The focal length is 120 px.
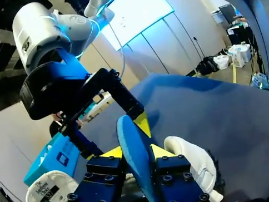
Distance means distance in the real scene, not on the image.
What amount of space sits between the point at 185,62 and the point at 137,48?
96.1 cm

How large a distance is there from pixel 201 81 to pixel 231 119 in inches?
8.68

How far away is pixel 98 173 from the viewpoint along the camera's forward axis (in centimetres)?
7.1

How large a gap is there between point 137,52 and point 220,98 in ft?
6.274

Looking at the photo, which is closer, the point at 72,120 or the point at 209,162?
the point at 209,162

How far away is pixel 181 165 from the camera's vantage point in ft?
0.223

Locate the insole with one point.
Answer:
[129,131]

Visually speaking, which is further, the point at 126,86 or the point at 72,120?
the point at 126,86

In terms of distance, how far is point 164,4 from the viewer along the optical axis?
1.034 m

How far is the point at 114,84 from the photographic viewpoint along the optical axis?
146 mm

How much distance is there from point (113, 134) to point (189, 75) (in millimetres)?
2150

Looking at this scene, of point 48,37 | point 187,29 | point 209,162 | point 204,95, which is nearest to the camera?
point 209,162

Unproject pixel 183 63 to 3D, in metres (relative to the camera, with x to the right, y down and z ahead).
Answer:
(0.930, -0.717, 2.041)

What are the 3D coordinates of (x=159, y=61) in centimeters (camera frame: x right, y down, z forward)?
(44.6, -71.8, 202.0)

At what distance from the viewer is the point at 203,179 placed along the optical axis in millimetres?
81

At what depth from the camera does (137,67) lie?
6.749 ft

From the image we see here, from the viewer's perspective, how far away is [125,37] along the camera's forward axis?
4.941 feet

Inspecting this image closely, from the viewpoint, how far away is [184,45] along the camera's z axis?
193.4cm
